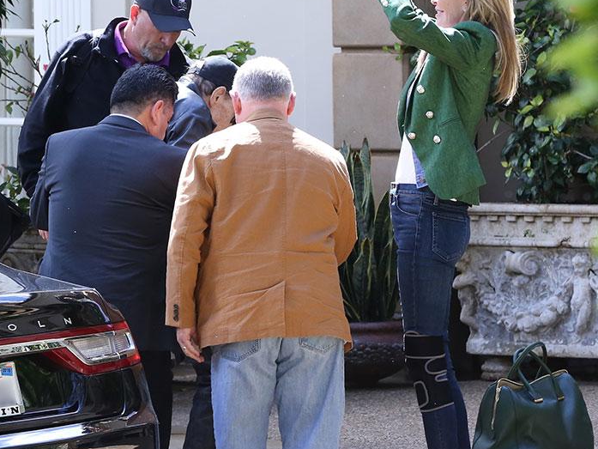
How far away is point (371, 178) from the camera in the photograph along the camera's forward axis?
1819cm

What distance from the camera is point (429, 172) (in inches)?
441

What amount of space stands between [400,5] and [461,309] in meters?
7.35

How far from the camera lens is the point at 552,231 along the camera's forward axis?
56.5 ft

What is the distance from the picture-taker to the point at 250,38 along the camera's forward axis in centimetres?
1967

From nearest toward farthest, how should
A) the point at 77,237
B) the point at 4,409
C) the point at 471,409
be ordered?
the point at 4,409, the point at 77,237, the point at 471,409

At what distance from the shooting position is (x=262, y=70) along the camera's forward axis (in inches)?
424

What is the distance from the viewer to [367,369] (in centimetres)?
1738

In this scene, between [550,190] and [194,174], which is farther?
[550,190]

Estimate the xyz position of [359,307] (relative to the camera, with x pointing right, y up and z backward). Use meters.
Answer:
(0.34, -0.47, -17.70)

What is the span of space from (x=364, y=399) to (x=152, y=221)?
581cm

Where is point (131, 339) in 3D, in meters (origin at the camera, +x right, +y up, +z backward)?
(-0.56, -0.38, -10.47)

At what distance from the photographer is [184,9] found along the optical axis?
13219 millimetres

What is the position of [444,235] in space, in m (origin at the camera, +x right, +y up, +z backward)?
(0.53, -0.04, -11.29)

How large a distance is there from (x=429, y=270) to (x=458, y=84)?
2.30 ft

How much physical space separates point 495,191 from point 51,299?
32.6 feet

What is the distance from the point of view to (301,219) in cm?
1052

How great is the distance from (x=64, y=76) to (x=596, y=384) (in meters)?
5.41

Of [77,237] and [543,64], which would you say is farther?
[543,64]

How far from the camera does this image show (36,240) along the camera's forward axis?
18.4m

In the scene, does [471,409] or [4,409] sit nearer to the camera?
[4,409]

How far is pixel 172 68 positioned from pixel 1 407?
14.0 ft

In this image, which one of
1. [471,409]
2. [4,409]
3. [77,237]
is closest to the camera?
[4,409]
